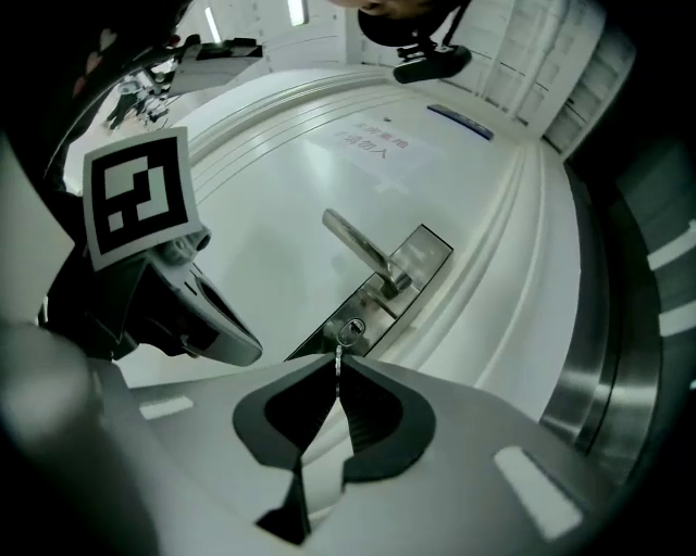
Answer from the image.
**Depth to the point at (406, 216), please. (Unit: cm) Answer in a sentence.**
In camera coordinates, the point at (406, 216) has a depth of 27.3 centimetres.

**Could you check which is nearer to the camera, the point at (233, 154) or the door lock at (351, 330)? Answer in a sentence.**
Comparing the point at (233, 154) with the door lock at (351, 330), the nearer to the camera is the door lock at (351, 330).

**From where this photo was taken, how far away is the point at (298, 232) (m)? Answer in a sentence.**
In camera coordinates, the point at (298, 232) has a depth of 0.269 metres.

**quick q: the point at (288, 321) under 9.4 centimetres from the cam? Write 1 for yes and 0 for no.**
0

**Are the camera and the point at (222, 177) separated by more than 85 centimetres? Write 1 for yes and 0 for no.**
0

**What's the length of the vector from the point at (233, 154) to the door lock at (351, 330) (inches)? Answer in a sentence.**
distance from the point at (233, 154) to the door lock at (351, 330) is roughly 24.2 inches

